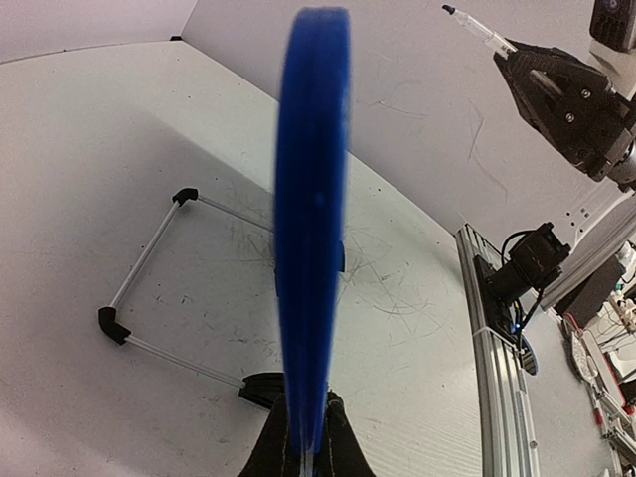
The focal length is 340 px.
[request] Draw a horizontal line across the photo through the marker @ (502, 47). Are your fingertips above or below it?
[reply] Below.
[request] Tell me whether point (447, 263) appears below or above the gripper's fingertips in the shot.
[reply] Above.
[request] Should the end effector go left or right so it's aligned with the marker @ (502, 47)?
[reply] Right.
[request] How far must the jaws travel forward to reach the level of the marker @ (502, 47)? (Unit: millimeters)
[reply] Approximately 121 mm.
